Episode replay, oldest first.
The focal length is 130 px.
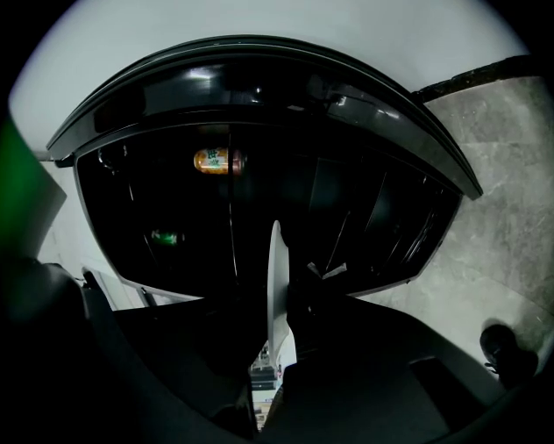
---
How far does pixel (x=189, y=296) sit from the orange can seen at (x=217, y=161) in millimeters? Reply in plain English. The Euclidean distance from the orange can seen at (x=217, y=161) to pixel (x=189, y=296) measures 328 millimetres.
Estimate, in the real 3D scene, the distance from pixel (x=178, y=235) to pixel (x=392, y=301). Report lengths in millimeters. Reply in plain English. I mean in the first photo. Pixel (x=392, y=301) lies at a distance from pixel (x=178, y=235) of about 922 millimetres.
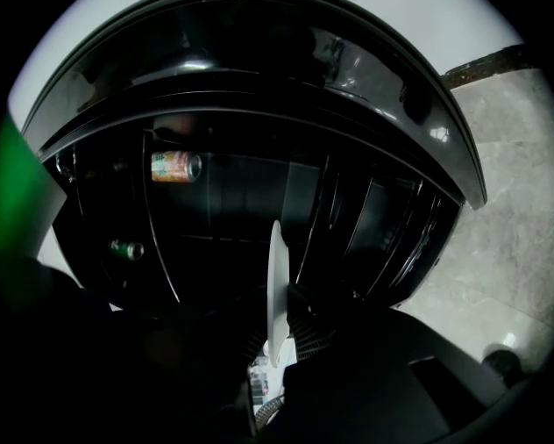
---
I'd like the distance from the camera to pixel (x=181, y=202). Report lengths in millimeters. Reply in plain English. From where the picture was taken, pixel (x=181, y=202) is about 318 millimetres away.
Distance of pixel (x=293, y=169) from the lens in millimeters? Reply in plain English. In camera coordinates, pixel (x=293, y=169) has a depth of 334 millimetres.
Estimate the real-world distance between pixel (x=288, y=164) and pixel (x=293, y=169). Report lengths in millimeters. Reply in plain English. From pixel (x=288, y=164) to pixel (x=293, y=169) it is 18 millimetres.
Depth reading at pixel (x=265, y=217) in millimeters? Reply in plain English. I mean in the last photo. Pixel (x=265, y=217) has a depth from the camera of 380 millimetres.
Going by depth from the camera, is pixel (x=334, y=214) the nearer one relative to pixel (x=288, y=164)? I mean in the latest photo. no
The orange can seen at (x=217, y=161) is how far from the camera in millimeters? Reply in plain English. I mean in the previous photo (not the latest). The distance between the camera and the orange can seen at (x=217, y=161) comes out to 275 millimetres.
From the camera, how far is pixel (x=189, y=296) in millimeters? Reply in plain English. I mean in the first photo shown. Looking through the camera, pixel (x=189, y=296) is about 265 millimetres away.
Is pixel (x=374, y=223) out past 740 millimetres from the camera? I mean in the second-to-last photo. no
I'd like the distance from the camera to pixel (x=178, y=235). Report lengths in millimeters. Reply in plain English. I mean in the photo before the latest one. From the lens, pixel (x=178, y=235) is about 351 millimetres away.
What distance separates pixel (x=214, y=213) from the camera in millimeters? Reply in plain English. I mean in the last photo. The distance between the camera and pixel (x=214, y=213) comes out to 355 millimetres.
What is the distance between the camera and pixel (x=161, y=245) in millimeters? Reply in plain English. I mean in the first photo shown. From where the picture was taken, pixel (x=161, y=245) is about 346 millimetres away.
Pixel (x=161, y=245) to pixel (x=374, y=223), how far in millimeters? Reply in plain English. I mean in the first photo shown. The vector from pixel (x=161, y=245) to pixel (x=374, y=223) has a length of 701 millimetres.
